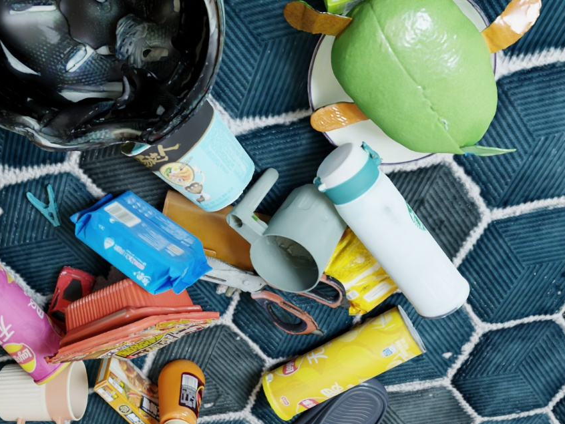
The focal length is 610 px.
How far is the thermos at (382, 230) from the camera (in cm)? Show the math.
Opposite edges: (332, 151), (458, 308)
Real span across the line of sight ≈ 22.5 cm
Span in the image = √((458 − 332)² + (308 − 151)²) = 201 px
Distance from the camera = focal length × real span / span in the image = 610 × 22.5 / 201 = 68.3 cm
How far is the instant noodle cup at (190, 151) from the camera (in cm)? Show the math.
Opposite edges: (122, 146), (254, 170)
Real span across the line of sight ≈ 14.7 cm
Span in the image = √((254 − 122)² + (170 − 146)²) = 134 px
Distance from the camera = focal length × real span / span in the image = 610 × 14.7 / 134 = 66.9 cm
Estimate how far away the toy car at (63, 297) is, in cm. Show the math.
Opposite edges: (85, 271), (56, 329)
Real span across the line of sight ≈ 8.6 cm
Span in the image = √((85 − 56)² + (329 − 271)²) = 65 px
Distance from the camera = focal length × real span / span in the image = 610 × 8.6 / 65 = 80.7 cm
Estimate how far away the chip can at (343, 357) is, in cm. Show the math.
Opposite edges: (267, 400), (414, 327)
Real span across the line of sight ≈ 22.1 cm
Span in the image = √((414 − 267)² + (400 − 327)²) = 164 px
Distance from the camera = focal length × real span / span in the image = 610 × 22.1 / 164 = 82.2 cm
